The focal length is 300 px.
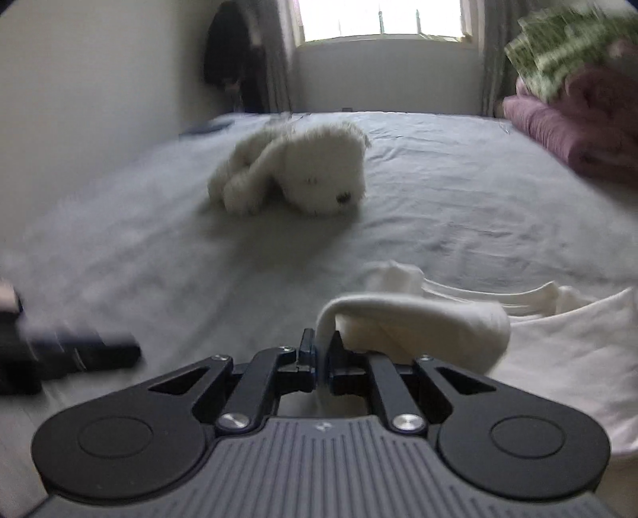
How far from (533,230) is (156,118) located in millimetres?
2152

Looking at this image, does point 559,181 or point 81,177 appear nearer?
point 559,181

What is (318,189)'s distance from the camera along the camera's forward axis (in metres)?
0.378

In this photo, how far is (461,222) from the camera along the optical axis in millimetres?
346

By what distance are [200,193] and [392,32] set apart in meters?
2.231

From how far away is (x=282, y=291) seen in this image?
27.6cm

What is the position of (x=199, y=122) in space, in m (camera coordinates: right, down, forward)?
(-0.950, -1.110, 1.989)

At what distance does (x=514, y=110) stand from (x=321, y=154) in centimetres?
91.9

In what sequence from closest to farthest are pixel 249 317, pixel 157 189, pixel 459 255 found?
pixel 249 317, pixel 459 255, pixel 157 189

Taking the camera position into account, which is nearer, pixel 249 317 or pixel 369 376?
pixel 369 376

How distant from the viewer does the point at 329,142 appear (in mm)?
355

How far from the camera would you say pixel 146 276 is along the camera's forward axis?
31.8 cm

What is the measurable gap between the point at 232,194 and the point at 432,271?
0.290 m

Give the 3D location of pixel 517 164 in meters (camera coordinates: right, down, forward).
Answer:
(0.439, -0.223, 0.528)

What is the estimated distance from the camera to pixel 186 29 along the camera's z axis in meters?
1.530

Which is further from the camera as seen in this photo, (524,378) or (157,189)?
(157,189)

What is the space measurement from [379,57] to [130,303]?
229.8 cm

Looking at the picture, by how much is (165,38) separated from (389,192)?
2.157 meters

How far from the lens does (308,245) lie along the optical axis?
33.8cm

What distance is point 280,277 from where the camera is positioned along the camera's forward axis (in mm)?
295

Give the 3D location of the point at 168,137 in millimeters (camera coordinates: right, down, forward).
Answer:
(-1087, -909, 1769)

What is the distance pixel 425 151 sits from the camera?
61.8cm

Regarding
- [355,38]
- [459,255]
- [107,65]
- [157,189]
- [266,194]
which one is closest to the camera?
[459,255]
